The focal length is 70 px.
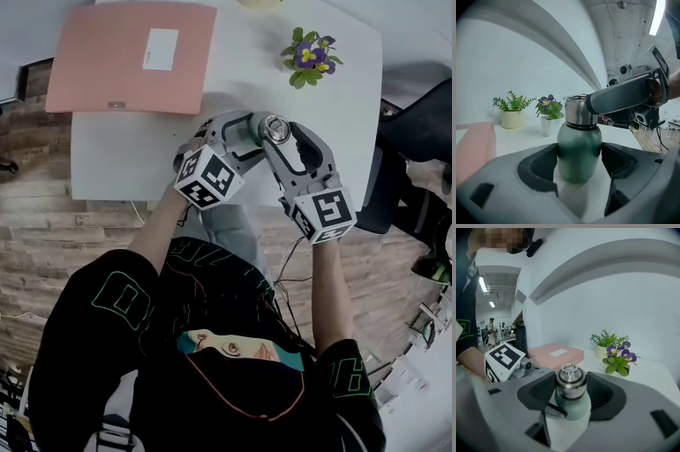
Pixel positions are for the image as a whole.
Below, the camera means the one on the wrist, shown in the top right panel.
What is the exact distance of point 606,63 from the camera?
2.551 m

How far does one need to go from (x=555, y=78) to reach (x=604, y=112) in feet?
2.059

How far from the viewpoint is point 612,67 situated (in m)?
2.657

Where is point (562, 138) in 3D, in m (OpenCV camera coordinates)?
(-0.006, 0.031, 0.075)

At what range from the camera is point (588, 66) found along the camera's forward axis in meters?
0.847

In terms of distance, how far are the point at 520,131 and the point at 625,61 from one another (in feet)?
13.184

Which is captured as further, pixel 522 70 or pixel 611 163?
pixel 522 70

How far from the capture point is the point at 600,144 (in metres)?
0.072

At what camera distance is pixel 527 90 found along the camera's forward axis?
1.343ft

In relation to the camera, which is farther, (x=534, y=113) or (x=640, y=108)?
(x=534, y=113)

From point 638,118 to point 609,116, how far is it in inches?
2.40

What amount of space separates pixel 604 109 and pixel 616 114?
0.096 meters

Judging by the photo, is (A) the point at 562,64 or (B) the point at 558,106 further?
(A) the point at 562,64

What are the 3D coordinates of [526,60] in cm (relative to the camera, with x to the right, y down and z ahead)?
(-28.8, -33.7, 34.4)

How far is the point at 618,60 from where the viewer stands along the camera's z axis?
202.2 centimetres

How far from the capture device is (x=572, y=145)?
6.8 centimetres

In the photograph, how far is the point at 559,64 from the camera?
57.3 cm
